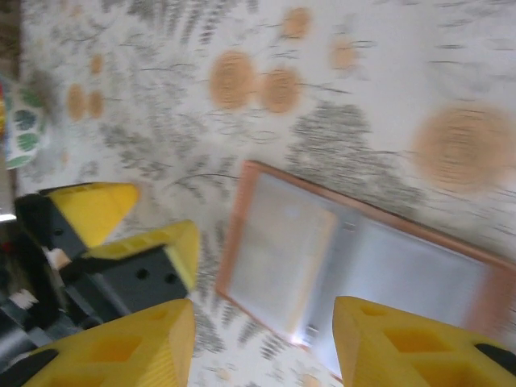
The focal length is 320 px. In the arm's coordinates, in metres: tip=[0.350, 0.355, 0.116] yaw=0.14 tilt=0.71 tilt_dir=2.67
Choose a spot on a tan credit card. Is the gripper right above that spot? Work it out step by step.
Tan credit card: at (286, 258)
Where the gripper would land: (366, 247)
Error right in the picture ≈ -0.052 m
Error up in the picture ≈ -0.013 m
Picture right, in the arm's axes = (cos(yaw), sin(yaw)) = (cos(0.14), sin(0.14)) = (0.990, 0.140)
Picture up, in the arm's axes = (-sin(yaw), cos(yaw)) = (-0.140, 0.990)
Move = error right * picture right + error up * picture up = -0.052 * (0.990, 0.140) + (-0.013) * (-0.140, 0.990) = (-0.050, -0.020) m
New position = tip + move = (0.350, 0.355) + (-0.050, -0.020) = (0.300, 0.335) m
Length of the move = sqrt((-0.050)^2 + (-0.020)^2) = 0.054 m
Lined up (within 0.02 m)? 0.054 >= 0.02, so no
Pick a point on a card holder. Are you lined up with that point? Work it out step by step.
Card holder: at (419, 267)
Where the gripper would land: (366, 247)
Error right in the picture ≈ 0.027 m
Error up in the picture ≈ -0.008 m
Picture right, in the arm's axes = (cos(yaw), sin(yaw)) = (cos(0.14), sin(0.14)) = (0.990, 0.140)
Picture up, in the arm's axes = (-sin(yaw), cos(yaw)) = (-0.140, 0.990)
Move = error right * picture right + error up * picture up = 0.027 * (0.990, 0.140) + (-0.008) * (-0.140, 0.990) = (0.028, -0.004) m
New position = tip + move = (0.350, 0.355) + (0.028, -0.004) = (0.378, 0.351) m
Length of the move = sqrt(0.028^2 + (-0.004)^2) = 0.028 m
Lined up (within 0.02 m)? 0.028 >= 0.02, so no
